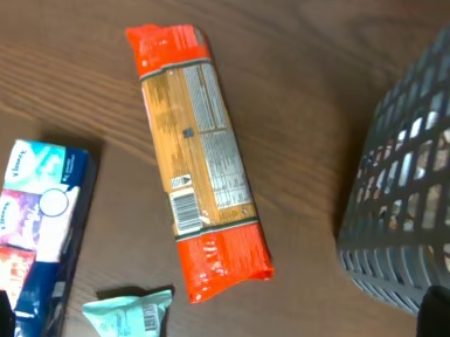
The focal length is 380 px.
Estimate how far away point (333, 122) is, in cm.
43.9
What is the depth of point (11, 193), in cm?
36.0
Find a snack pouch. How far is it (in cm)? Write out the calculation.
Location: (225, 255)
Endpoints: (170, 26), (231, 284)
Span in pixels = √((231 - 170)² + (284 - 26)²) = 265 px
Physical span ≈ 28.6 cm
Distance from the camera = focal length × physical span / span in pixels = 380 × 28.6 / 265 = 41.0 cm
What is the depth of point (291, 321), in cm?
39.0
